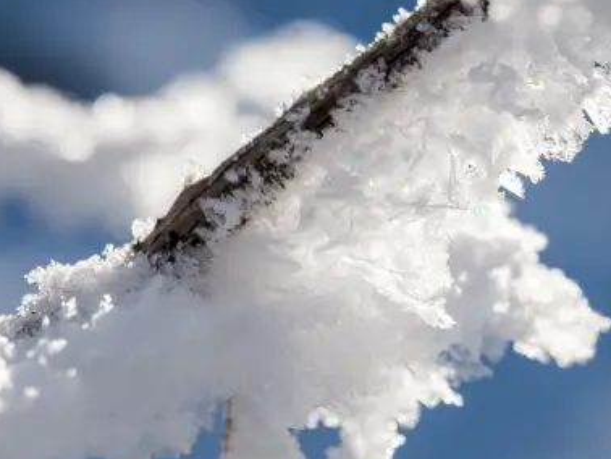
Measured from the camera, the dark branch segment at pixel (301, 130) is 168 millimeters away.
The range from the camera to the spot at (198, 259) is 173 millimeters.
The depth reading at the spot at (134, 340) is 168 millimeters.
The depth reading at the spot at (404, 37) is 168 millimeters.
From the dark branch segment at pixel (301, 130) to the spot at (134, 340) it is 27 millimeters.
